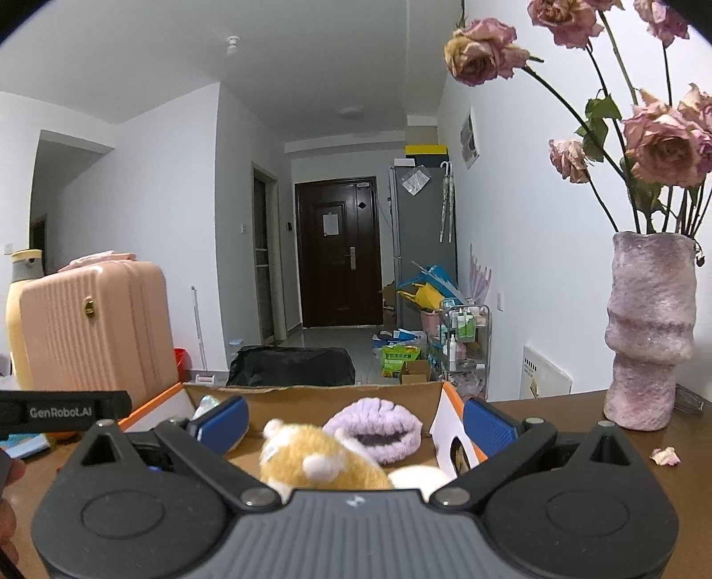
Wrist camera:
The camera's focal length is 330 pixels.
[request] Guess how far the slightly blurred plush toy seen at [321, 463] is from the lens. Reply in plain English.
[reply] Roughly 18.0 cm.
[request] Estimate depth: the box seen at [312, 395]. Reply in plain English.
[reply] It's 36.8 cm away.
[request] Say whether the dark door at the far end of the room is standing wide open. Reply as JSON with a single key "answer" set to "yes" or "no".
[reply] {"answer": "no"}
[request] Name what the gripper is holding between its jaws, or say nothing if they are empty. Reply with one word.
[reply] Nothing
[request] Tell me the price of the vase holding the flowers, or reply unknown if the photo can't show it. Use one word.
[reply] Unknown
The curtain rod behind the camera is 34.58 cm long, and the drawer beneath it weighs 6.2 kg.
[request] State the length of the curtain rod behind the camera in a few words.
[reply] 34.58 cm long
